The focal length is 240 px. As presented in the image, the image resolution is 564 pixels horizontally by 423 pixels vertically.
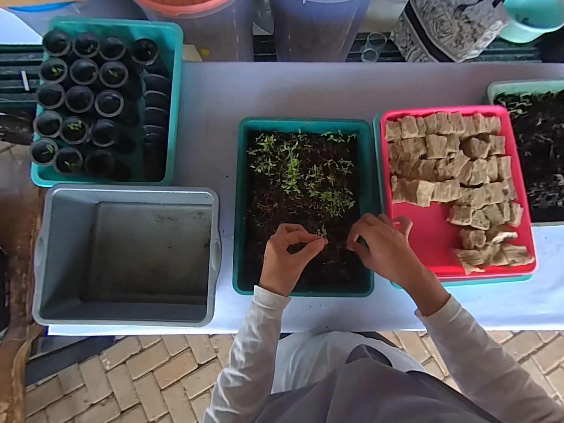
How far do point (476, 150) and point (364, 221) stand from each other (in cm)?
25.3

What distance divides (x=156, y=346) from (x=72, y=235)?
1.032m

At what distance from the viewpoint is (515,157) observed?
1.429 ft

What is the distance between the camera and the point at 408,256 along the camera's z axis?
0.340 metres

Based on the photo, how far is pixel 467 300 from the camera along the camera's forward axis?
1.601 ft

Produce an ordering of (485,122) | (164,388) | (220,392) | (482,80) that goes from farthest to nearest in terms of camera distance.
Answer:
(164,388) → (482,80) → (485,122) → (220,392)

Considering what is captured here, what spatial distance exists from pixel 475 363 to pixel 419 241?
8.86 inches

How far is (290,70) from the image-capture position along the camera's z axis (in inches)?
20.77

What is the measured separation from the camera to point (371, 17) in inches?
41.92

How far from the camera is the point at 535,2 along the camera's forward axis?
992 millimetres

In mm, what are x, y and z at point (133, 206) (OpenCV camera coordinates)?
(-311, -11, 498)

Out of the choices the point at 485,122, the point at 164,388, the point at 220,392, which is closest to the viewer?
the point at 220,392

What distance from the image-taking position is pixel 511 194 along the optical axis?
428mm

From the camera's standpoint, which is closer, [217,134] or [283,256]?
[283,256]

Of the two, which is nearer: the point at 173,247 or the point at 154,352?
the point at 173,247

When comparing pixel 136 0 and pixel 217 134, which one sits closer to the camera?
pixel 217 134

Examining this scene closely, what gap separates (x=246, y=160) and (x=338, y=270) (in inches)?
11.28

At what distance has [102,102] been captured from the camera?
459 millimetres

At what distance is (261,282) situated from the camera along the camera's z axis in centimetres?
33.0

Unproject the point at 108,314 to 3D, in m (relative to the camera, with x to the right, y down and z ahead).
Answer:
(-0.347, 0.206, 0.475)

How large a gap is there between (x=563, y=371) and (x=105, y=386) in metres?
2.252

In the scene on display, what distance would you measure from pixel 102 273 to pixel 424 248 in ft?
2.098

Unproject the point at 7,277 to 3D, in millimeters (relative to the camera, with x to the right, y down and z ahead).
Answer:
(-921, 222, 797)
